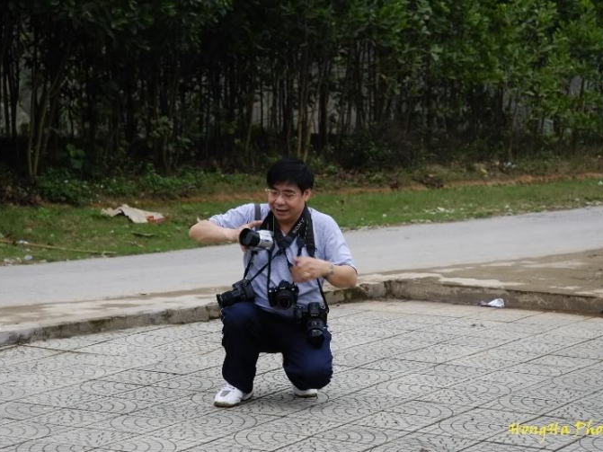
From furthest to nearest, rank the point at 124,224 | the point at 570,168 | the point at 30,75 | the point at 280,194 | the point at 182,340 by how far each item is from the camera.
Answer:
1. the point at 570,168
2. the point at 30,75
3. the point at 124,224
4. the point at 182,340
5. the point at 280,194

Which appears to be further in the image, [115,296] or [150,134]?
[150,134]

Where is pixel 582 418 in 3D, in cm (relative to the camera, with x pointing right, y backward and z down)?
(151, -593, 104)

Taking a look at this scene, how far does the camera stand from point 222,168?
69.7ft

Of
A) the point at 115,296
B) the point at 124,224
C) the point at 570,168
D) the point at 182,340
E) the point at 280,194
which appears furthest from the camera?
the point at 570,168

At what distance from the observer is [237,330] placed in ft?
20.5

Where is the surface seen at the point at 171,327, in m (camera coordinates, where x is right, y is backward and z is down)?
(-1.03, -8.66, 0.80)

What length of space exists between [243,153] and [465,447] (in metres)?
16.8

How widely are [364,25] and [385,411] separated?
594 inches

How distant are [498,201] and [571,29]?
285 inches

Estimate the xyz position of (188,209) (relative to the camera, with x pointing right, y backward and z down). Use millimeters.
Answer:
(-1801, -17433, -257)

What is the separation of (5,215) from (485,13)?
44.3ft

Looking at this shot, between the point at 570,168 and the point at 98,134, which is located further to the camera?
the point at 570,168

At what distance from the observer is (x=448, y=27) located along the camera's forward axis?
23.5 metres

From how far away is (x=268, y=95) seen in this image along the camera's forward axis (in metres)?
23.1

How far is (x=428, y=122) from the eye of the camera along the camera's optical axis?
85.1 feet

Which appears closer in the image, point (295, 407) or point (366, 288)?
point (295, 407)

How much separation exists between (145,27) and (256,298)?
10.9 meters

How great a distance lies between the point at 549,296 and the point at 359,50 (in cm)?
1434

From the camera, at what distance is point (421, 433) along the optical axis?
18.4ft

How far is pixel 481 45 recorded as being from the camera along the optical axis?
79.8 ft

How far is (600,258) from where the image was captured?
40.5 feet

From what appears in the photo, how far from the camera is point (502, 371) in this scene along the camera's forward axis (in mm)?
7118
